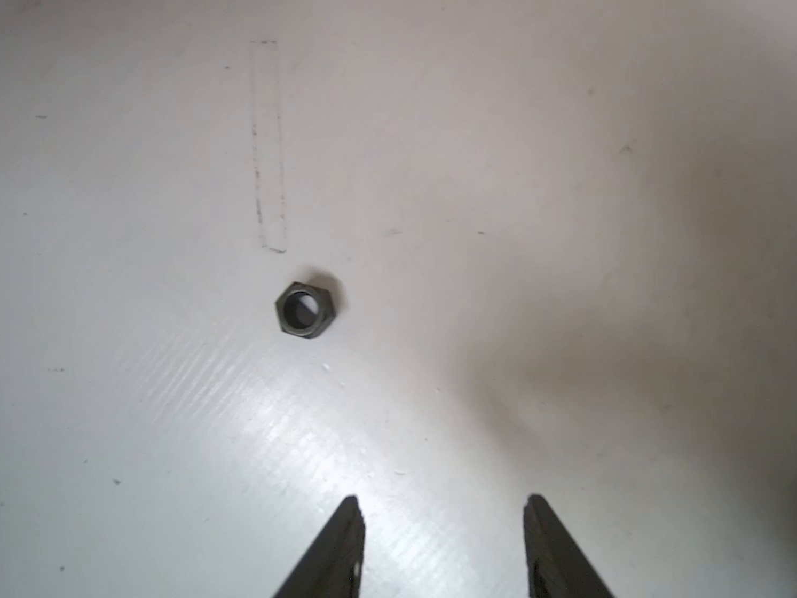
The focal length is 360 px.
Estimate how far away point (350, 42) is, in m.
0.160
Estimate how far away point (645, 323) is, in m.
0.157
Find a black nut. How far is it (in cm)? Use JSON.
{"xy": [306, 312], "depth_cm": 15.7}
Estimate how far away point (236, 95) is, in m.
0.160
